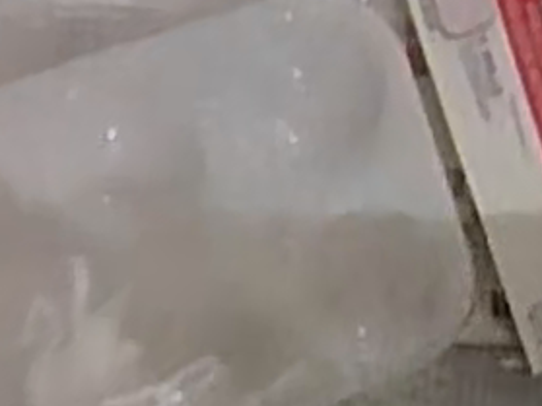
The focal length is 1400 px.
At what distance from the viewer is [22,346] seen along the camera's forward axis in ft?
0.99

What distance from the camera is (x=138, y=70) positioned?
0.29 metres

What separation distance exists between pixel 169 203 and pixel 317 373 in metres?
0.05

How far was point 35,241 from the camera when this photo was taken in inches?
11.78

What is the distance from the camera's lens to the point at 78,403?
30.3 cm

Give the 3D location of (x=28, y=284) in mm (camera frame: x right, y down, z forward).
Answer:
(-52, 17, 300)

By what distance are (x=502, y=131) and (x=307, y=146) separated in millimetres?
43

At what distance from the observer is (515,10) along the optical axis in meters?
0.30

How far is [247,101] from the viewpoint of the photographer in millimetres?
295

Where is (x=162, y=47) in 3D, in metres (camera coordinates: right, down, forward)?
(-0.023, -0.033, 0.294)

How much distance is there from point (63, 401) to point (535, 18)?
0.428 ft

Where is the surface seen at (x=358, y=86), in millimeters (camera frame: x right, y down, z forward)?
(18, -25, 295)

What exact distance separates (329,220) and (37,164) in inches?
2.47

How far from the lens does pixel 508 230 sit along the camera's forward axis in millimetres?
304

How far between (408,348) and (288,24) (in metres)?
0.07

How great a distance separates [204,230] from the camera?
0.30 meters

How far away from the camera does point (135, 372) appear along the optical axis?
0.993 feet

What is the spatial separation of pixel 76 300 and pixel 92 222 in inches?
0.67
